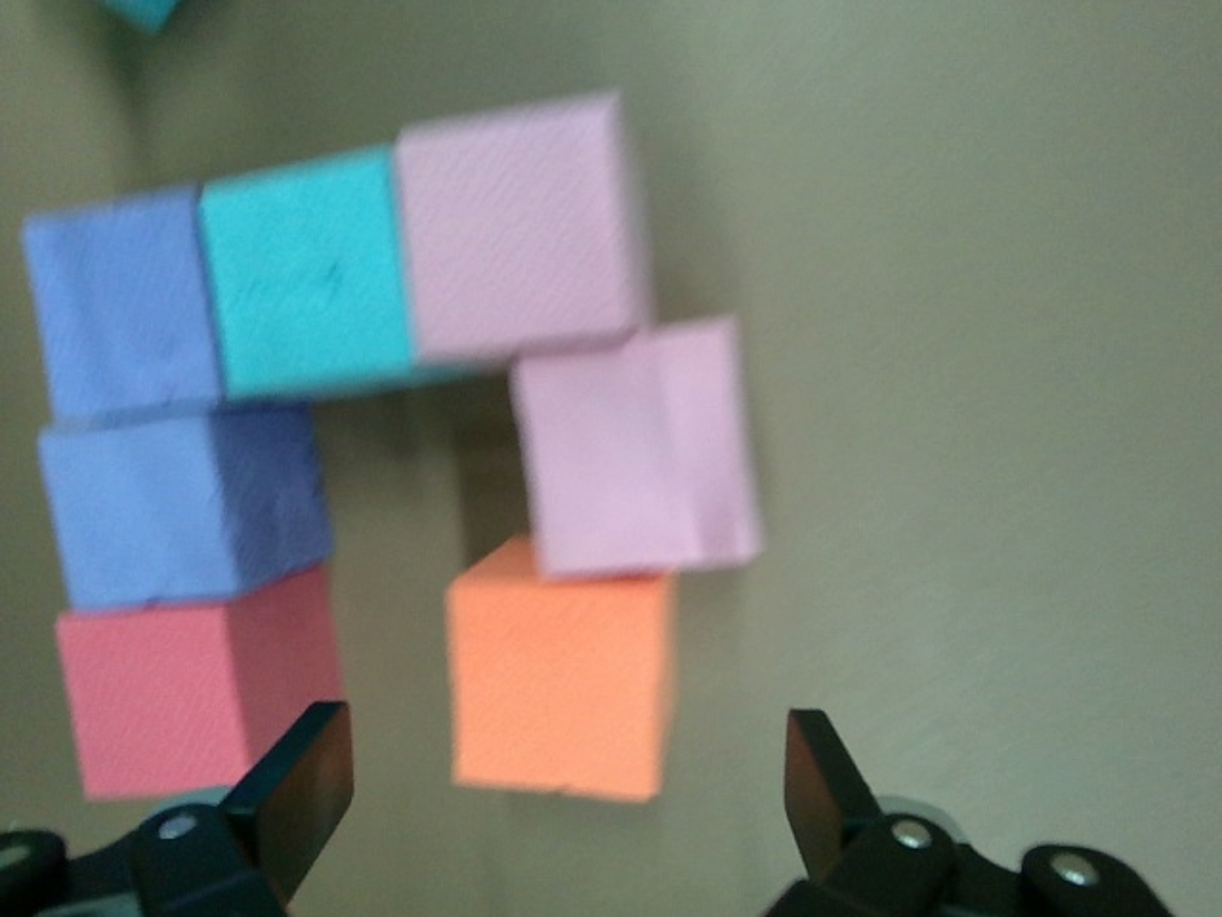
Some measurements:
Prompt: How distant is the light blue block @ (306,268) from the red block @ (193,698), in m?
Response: 0.135 meters

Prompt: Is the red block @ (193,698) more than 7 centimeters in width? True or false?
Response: False

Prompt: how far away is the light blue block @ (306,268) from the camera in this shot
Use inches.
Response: 8.1 inches

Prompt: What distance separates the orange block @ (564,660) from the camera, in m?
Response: 0.197 meters

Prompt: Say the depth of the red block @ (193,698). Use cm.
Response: 22.6 centimeters

